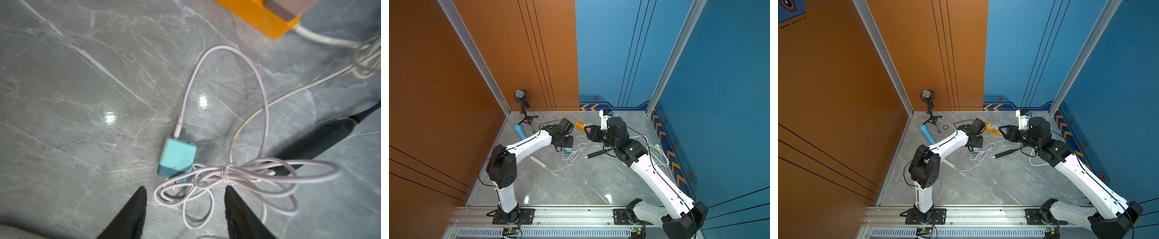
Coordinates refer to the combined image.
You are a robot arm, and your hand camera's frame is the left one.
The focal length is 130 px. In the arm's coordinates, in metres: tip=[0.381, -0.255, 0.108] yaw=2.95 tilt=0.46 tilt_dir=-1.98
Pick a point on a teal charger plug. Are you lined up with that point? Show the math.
Teal charger plug: at (177, 154)
Where the gripper would land: (180, 160)
Offset right in the picture ≈ -0.004 m
Offset up in the picture ≈ 0.007 m
Picture right, in the arm's axes = (cos(yaw), sin(yaw)) = (cos(2.95), sin(2.95)) = (-0.982, 0.190)
Picture up, in the arm's axes = (-sin(yaw), cos(yaw)) = (-0.190, -0.982)
Move = offset right · picture right + offset up · picture up = -0.004 · (-0.982, 0.190) + 0.007 · (-0.190, -0.982) = (0.003, -0.008) m
Target = tip + move = (0.381, -0.255) + (0.003, -0.008) = (0.384, -0.263) m
Distance to move = √(0.003² + (-0.008)²) = 0.009 m
Lined up (within 0.02 m)? 0.009 < 0.02, so yes
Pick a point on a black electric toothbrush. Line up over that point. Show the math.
Black electric toothbrush: at (321, 142)
Where the gripper would land: (180, 160)
Offset right in the picture ≈ 0.203 m
Offset up in the picture ≈ 0.014 m
Picture right, in the arm's axes = (cos(yaw), sin(yaw)) = (cos(2.95), sin(2.95)) = (-0.982, 0.190)
Picture up, in the arm's axes = (-sin(yaw), cos(yaw)) = (-0.190, -0.982)
Move = offset right · picture right + offset up · picture up = 0.203 · (-0.982, 0.190) + 0.014 · (-0.190, -0.982) = (-0.202, 0.025) m
Target = tip + move = (0.381, -0.255) + (-0.202, 0.025) = (0.179, -0.230) m
Distance to move = √((-0.202)² + 0.025²) = 0.204 m
Lined up before the move (within 0.02 m)? 0.204 ≥ 0.02, so no
